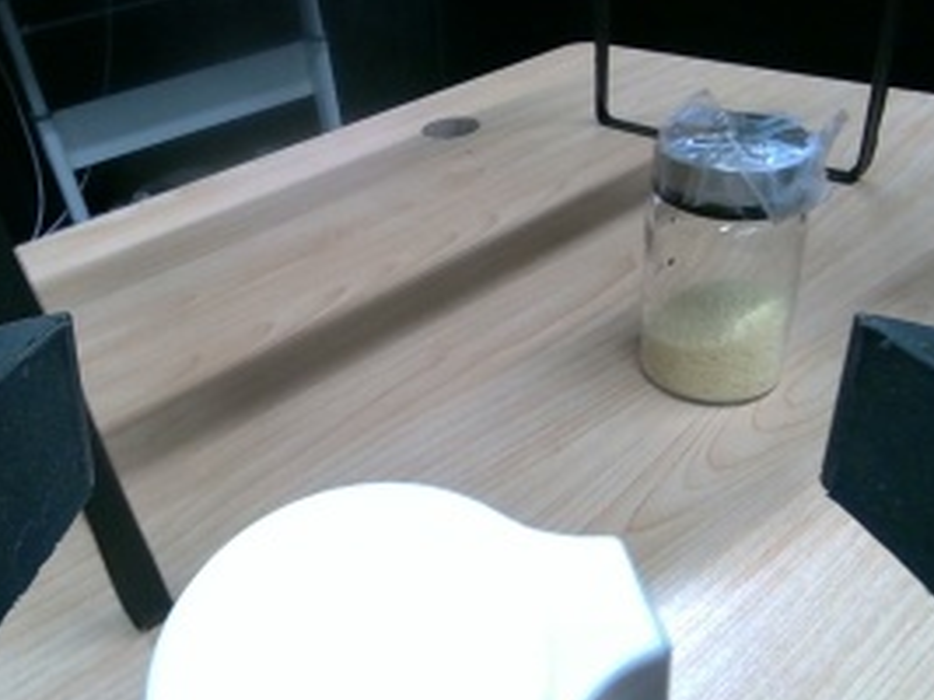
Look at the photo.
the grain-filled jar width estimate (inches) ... 2.2
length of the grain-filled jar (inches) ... 4.5
